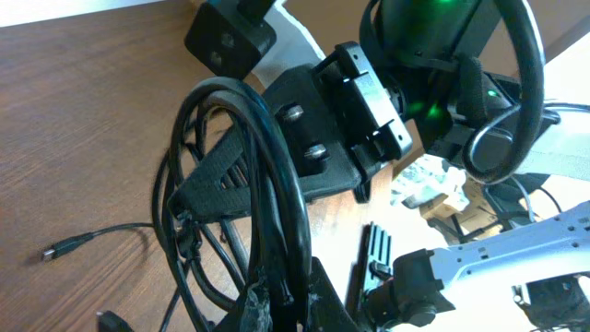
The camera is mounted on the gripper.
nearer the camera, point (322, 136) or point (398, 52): Point (322, 136).
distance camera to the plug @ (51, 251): 33.6 centimetres.
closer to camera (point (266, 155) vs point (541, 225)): Point (266, 155).
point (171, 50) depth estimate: 68.8 centimetres.
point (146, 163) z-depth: 47.2 centimetres.
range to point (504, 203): 225.6 centimetres.
